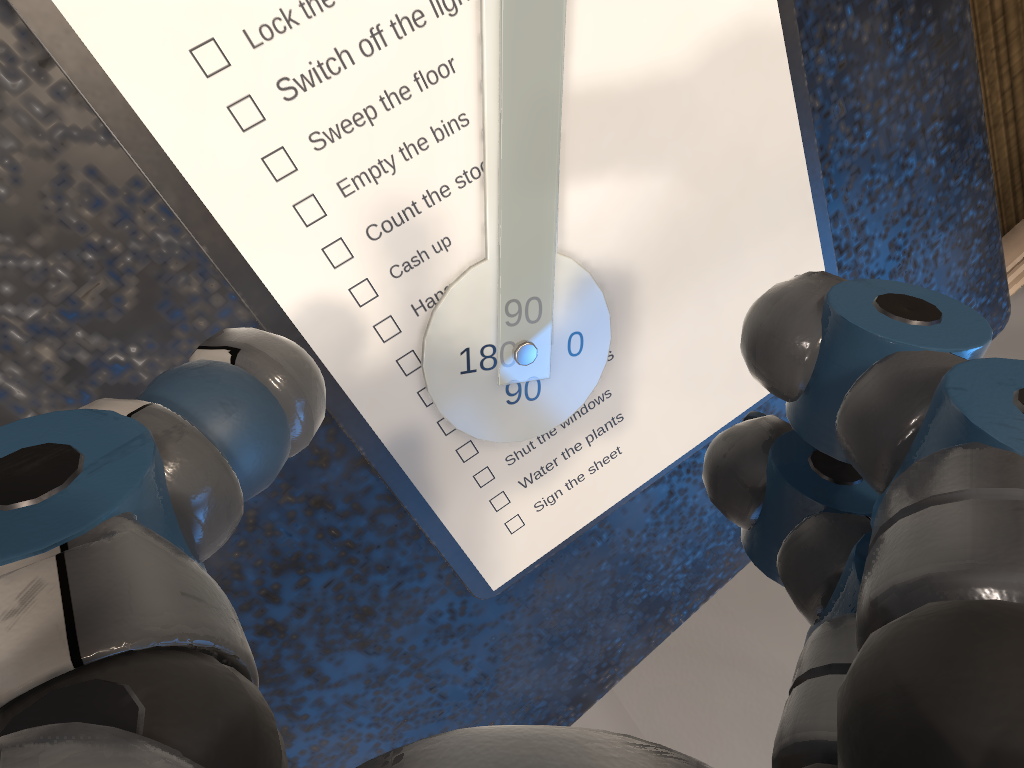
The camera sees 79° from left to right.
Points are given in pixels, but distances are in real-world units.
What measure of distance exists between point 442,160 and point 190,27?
77mm

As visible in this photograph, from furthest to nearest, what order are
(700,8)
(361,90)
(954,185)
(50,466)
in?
(954,185), (700,8), (361,90), (50,466)

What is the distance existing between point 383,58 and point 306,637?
8.71 inches

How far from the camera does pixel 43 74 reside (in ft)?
0.524

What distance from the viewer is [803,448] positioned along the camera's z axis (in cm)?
10.9

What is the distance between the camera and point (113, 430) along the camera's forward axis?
80 mm

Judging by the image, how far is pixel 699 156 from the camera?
239 millimetres

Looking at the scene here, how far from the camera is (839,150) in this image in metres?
0.271

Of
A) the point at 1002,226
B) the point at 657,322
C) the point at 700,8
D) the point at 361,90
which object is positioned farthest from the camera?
the point at 1002,226

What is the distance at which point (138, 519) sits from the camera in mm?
73

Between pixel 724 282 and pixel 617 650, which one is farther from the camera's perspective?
pixel 617 650

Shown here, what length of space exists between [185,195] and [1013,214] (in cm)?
144.1

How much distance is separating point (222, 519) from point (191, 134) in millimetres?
134

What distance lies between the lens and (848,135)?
0.885ft

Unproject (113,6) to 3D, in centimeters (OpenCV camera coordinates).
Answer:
(-10.1, -9.6, 15.7)

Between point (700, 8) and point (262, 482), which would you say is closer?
point (262, 482)

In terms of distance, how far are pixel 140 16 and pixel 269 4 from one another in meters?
0.032

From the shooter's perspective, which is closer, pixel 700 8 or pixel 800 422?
pixel 800 422

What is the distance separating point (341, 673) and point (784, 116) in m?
0.300

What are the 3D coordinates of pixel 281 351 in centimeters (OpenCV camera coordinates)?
(-3.8, -0.5, 10.2)

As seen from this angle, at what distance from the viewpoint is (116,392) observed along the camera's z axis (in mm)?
194

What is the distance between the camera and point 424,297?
0.217m

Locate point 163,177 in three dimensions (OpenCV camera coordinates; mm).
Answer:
(-99, -59, 175)
